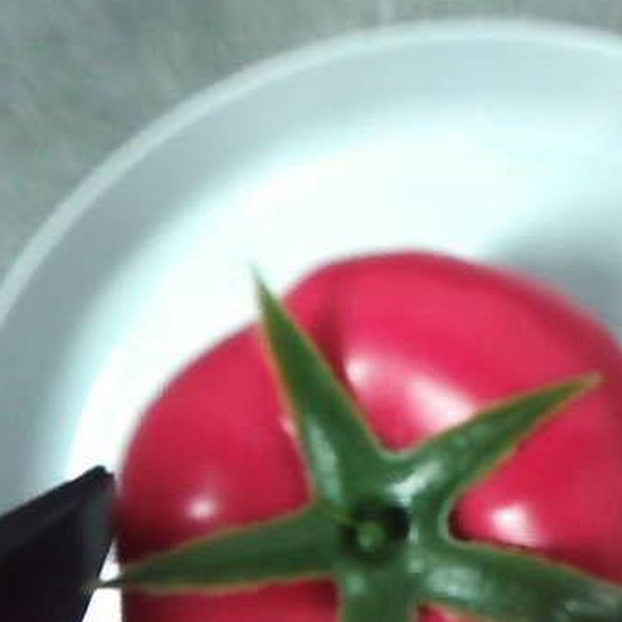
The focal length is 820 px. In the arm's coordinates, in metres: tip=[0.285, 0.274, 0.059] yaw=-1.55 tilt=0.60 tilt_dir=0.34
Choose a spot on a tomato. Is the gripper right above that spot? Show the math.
Tomato: pixel (405, 496)
Where the gripper would land: (425, 490)
Gap right in the picture ≈ 0.004 m
Gap up in the picture ≈ 0.001 m
Picture right, in the arm's axes = (cos(yaw), sin(yaw)) = (cos(-1.55), sin(-1.55)) = (0.021, -1.000)
Picture up, in the arm's axes = (-sin(yaw), cos(yaw)) = (1.000, 0.021)
Move = gap right × picture right + gap up × picture up = 0.004 × (0.021, -1.000) + 0.001 × (1.000, 0.021) = (0.001, -0.004) m
Goal = tip + move = (0.285, 0.274) + (0.001, -0.004) = (0.286, 0.270) m
Length of the move = √(0.001² + (-0.004)²) = 0.004 m
Lined up (within 0.02 m)? 0.004 < 0.02, so yes
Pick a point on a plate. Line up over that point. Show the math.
Plate: pixel (551, 130)
Where the gripper would land: (425, 490)
Gap right in the picture ≈ 0.018 m
Gap up in the picture ≈ 0.064 m
Picture right, in the arm's axes = (cos(yaw), sin(yaw)) = (cos(-1.55), sin(-1.55)) = (0.021, -1.000)
Picture up, in the arm's axes = (-sin(yaw), cos(yaw)) = (1.000, 0.021)
Move = gap right × picture right + gap up × picture up = 0.018 × (0.021, -1.000) + 0.064 × (1.000, 0.021) = (0.064, -0.017) m
Goal = tip + move = (0.285, 0.274) + (0.064, -0.017) = (0.349, 0.257) m
Length of the move = √(0.064² + (-0.017)²) = 0.066 m
Lined up to begin with (within 0.02 m)? 0.066 ≥ 0.02, so no
